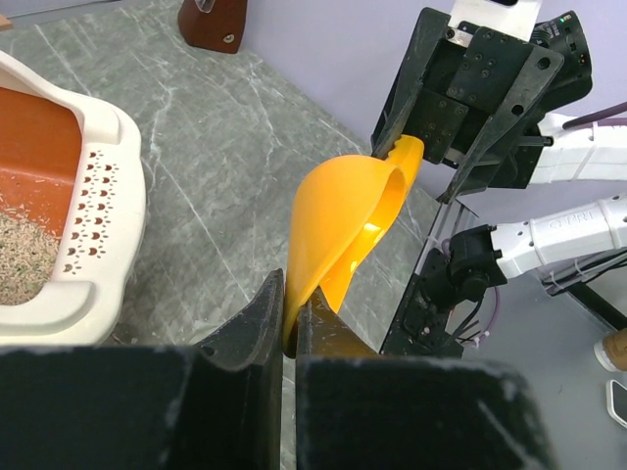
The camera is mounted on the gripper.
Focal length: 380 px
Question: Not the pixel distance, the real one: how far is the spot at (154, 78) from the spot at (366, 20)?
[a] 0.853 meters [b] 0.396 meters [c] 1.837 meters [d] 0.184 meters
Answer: b

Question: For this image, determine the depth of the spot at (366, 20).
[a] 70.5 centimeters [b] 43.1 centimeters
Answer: a

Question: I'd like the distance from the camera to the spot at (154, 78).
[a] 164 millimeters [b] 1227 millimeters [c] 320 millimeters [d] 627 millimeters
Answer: d

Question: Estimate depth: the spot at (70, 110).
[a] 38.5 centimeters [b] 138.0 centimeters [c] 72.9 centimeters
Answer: a

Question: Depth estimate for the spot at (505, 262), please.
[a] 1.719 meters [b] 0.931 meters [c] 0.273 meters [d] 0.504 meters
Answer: d

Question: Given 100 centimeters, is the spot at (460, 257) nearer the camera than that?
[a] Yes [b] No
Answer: a

